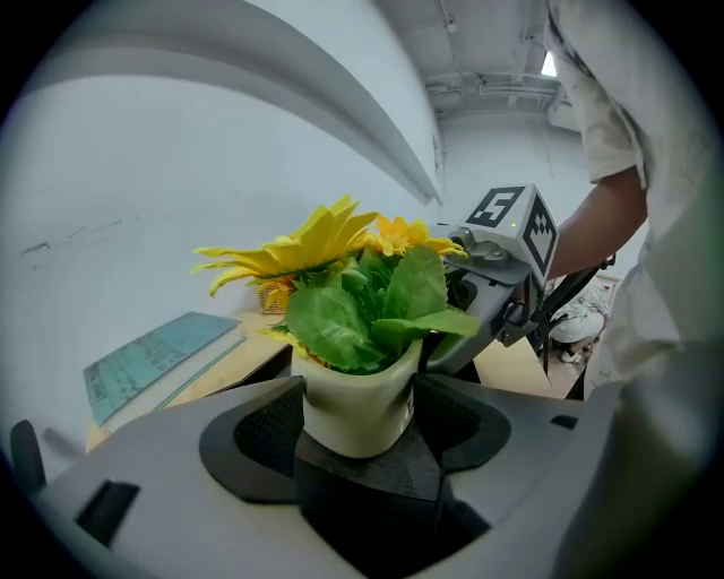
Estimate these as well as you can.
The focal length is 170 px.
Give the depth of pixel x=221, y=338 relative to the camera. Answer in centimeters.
about 21.4 centimeters
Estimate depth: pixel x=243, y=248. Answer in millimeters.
about 373 millimeters
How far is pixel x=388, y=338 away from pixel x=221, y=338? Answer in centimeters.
about 26.8 centimeters
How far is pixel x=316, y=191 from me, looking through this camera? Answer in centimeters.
about 54.2 centimeters
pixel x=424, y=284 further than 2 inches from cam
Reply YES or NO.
YES
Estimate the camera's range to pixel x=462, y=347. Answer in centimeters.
about 9.8 centimeters
